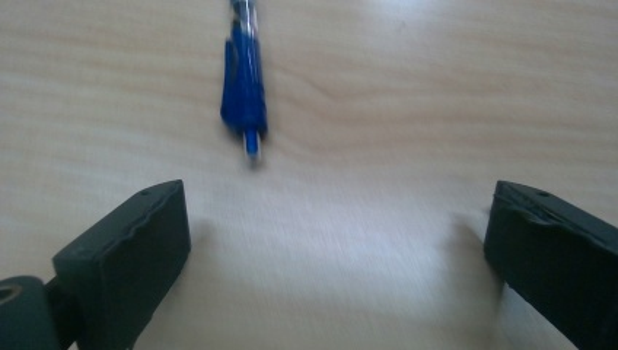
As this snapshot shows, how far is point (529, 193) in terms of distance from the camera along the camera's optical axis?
0.251ft

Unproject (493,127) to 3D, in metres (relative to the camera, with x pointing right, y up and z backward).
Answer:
(0.070, 0.018, -0.119)

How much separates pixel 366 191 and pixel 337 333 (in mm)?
45

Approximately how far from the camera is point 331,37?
0.459 ft

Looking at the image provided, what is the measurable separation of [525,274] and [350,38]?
0.364 feet

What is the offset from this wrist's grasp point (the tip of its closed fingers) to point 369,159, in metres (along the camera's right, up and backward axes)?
(0.013, 0.012, -0.001)

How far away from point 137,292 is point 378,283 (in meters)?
0.065

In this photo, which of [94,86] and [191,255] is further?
[94,86]

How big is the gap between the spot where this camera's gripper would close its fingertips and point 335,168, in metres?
0.009

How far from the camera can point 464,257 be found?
99 mm

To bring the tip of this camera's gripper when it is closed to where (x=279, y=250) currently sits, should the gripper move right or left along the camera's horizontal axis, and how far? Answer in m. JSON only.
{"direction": "left", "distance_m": 0.018}

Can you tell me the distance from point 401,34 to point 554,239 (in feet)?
0.354

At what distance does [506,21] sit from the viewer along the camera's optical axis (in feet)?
0.473

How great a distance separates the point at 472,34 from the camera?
140 mm

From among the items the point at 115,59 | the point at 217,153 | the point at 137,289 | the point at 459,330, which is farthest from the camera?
the point at 115,59

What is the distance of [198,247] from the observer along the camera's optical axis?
100 mm

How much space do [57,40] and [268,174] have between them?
11.9 centimetres

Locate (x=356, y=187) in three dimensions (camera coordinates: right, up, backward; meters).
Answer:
(0.016, -0.004, -0.109)

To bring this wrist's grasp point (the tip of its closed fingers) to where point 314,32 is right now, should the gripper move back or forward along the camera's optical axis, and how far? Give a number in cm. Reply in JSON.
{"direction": "forward", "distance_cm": 2.9}

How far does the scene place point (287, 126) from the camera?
0.119 m

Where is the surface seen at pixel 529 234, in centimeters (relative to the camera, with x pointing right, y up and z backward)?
(4.9, -1.3, -7.0)

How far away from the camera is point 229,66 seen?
0.405 ft

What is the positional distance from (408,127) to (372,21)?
0.059m

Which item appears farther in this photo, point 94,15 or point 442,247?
point 94,15

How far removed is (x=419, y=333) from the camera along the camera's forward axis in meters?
0.090

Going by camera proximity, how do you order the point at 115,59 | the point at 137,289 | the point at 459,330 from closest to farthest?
the point at 137,289 → the point at 459,330 → the point at 115,59

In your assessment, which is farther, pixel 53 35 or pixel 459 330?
pixel 53 35
